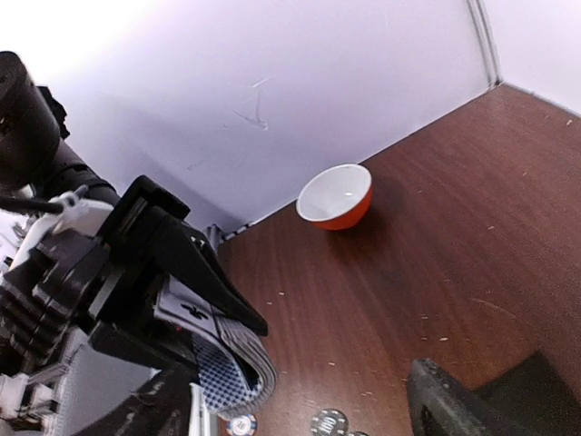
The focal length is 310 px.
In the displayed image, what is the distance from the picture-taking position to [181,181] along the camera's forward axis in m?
0.599

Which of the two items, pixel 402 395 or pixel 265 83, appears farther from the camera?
pixel 265 83

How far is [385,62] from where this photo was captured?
20.71 inches

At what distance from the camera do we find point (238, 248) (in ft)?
1.866

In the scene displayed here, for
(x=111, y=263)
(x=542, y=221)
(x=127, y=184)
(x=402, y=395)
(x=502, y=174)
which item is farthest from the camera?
(x=127, y=184)

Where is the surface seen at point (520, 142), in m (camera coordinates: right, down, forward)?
(0.353, -0.115, 0.384)

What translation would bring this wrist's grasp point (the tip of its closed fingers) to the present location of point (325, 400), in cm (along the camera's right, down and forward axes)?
(3.1, 14.2, 19.8)

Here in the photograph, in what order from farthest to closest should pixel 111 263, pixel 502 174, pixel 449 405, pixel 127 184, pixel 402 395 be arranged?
pixel 127 184 > pixel 502 174 > pixel 402 395 > pixel 111 263 > pixel 449 405

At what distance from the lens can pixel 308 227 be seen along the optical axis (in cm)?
50.9

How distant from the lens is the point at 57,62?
0.411 m

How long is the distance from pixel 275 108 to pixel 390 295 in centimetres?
38.9

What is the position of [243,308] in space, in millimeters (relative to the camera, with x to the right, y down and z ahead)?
(-27, 48, 155)

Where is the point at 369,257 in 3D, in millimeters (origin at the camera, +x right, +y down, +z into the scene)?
(100, 55, 400)

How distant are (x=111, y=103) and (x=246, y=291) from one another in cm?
42.6

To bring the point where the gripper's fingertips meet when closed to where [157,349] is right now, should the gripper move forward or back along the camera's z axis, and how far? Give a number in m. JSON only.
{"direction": "forward", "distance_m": 0.048}

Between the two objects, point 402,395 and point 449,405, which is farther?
point 402,395

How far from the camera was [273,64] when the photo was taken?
19.79 inches

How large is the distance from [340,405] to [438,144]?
42.9 centimetres

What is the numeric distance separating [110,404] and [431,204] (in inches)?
25.30

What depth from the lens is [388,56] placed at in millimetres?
521

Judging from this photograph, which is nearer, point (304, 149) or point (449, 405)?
point (449, 405)

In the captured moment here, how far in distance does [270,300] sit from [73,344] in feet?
2.069

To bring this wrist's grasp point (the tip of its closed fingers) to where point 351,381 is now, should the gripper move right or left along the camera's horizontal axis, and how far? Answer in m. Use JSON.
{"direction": "right", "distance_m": 0.059}

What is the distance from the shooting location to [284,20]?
1.508ft

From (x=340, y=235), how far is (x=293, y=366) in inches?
7.98

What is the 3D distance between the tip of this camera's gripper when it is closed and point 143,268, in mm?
98

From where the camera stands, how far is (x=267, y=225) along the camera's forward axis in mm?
575
